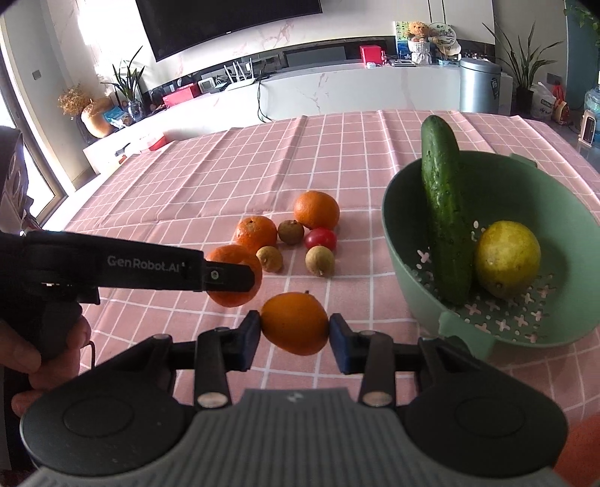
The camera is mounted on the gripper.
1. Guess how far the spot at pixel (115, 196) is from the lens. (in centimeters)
51.9 centimeters
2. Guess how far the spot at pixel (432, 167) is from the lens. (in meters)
0.195 meters
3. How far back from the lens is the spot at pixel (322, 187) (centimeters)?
35.6 centimeters
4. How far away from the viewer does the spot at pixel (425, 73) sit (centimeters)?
126.9 centimeters
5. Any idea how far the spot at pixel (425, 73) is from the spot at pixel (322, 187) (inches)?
59.4 inches
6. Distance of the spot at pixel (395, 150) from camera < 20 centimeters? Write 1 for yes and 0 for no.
0
